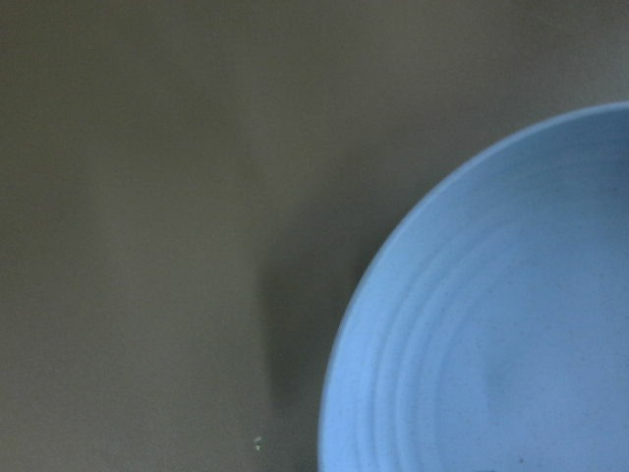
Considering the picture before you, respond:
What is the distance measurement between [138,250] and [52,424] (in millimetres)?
76

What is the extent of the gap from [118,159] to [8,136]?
0.143 ft

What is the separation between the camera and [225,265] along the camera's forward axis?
0.18 meters

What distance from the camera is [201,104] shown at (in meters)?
0.18

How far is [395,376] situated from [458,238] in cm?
5.7

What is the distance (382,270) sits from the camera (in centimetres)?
15.2

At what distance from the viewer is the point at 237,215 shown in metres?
0.18

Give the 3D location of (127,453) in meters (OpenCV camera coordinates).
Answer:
(-0.074, 0.084, 0.179)

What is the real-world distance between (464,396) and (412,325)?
0.04 meters

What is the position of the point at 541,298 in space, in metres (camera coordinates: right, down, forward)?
(0.088, 0.023, 0.178)

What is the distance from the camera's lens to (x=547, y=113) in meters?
0.18

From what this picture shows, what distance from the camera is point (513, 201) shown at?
0.17 m

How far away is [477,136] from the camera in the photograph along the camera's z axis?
18.0 cm

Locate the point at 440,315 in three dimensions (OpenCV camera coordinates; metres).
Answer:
(0.048, 0.029, 0.175)

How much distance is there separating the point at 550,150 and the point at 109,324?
0.578 feet

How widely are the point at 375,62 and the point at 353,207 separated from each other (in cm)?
5.7

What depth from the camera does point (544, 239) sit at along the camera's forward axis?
0.18 meters

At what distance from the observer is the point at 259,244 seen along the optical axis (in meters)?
0.18
